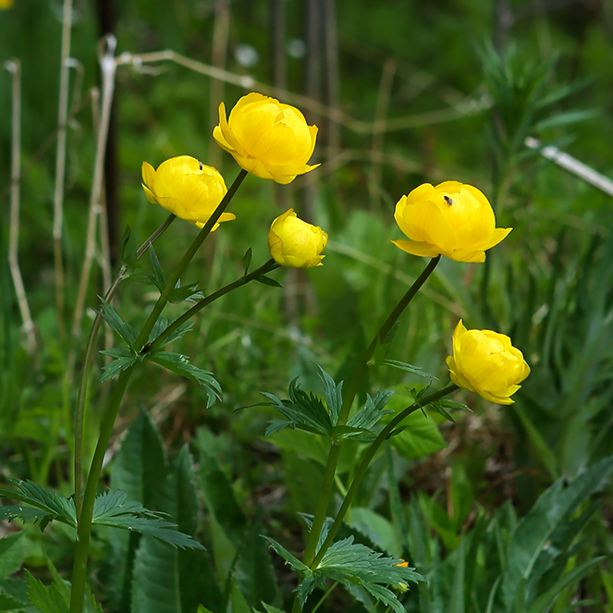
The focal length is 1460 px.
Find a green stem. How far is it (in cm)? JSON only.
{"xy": [77, 592], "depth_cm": 67.1}
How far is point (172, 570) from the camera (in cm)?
90.2
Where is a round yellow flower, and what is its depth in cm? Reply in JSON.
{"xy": [447, 223], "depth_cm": 61.0}
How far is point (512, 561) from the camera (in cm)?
94.6
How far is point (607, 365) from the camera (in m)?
1.12
